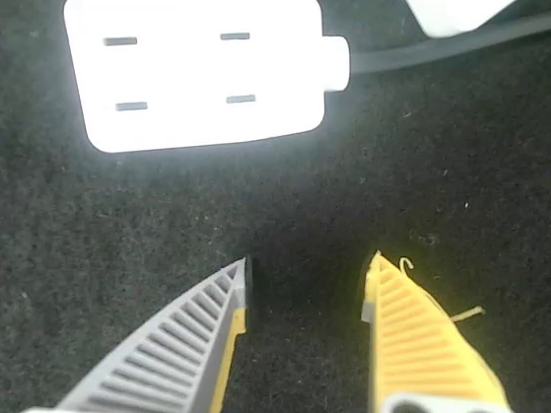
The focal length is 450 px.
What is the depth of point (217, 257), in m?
0.120
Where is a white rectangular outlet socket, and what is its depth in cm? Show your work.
Pixel: (201, 63)
Endpoints: (75, 74), (348, 52)
Apparent size = √((348 - 75)² + (74 - 52)²) = 274 px
Real size ≈ 5.5 cm
Distance from the camera = focal length · real size / apparent size = 450 · 5.5 / 274 = 9.0 cm
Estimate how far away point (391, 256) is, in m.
0.124
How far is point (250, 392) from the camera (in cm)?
13.3
